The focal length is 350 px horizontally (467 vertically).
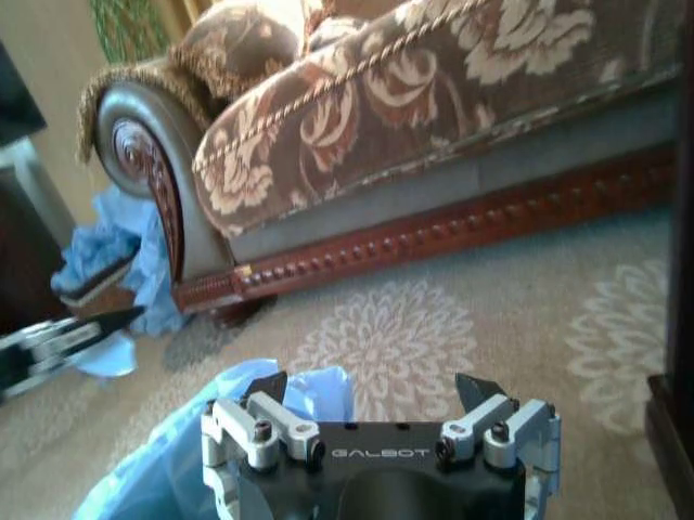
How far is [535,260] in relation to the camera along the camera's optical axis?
81.0cm

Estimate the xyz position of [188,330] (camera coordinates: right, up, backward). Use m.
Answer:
(-0.581, -0.174, -1.256)

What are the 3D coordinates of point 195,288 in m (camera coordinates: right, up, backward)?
(-0.473, -0.051, -1.073)

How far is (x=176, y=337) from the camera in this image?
125.7 cm

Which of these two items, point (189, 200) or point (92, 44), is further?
point (92, 44)

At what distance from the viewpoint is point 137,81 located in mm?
871

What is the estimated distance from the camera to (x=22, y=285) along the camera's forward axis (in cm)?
182.0

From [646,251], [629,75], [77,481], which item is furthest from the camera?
[77,481]

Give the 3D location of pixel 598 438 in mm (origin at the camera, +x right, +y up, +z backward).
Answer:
(352, -184, -498)

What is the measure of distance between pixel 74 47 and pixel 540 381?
265.5 centimetres

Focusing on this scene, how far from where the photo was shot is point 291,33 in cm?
100.5

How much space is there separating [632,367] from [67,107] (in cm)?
270.9

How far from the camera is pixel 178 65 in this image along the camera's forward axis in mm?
920

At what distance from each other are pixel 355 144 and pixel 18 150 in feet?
7.440

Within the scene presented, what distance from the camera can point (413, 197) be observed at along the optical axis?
800 millimetres

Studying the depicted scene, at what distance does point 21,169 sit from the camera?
6.481ft

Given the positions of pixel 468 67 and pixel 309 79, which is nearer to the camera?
pixel 468 67

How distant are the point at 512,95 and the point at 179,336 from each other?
1.167 m

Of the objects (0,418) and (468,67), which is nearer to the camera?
(468,67)

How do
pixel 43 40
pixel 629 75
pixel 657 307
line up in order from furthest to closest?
pixel 43 40 → pixel 657 307 → pixel 629 75

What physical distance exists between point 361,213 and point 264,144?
9.96 inches

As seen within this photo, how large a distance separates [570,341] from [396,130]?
1.396ft

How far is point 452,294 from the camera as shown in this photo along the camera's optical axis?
2.762 ft
